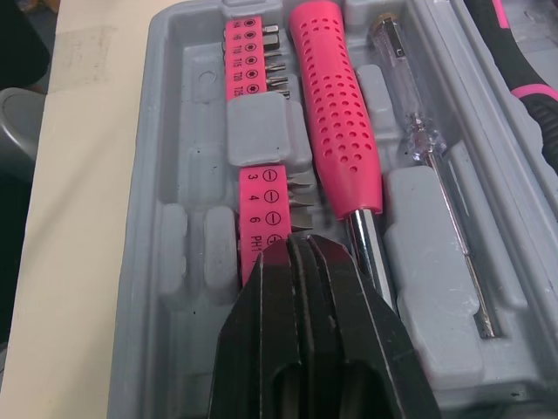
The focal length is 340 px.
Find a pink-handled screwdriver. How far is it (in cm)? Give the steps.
Position in the image: (336, 114)
Endpoints: (315, 163), (377, 149)
Span in pixels = √((377 - 315)² + (163 - 149)²) = 64 px
True span ≈ 2.0 cm
Distance from the camera = focal length · true span / span in pixels = 340 · 2.0 / 64 = 10.6 cm
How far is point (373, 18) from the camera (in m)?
0.140
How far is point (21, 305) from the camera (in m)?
0.115
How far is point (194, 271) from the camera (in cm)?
10.3
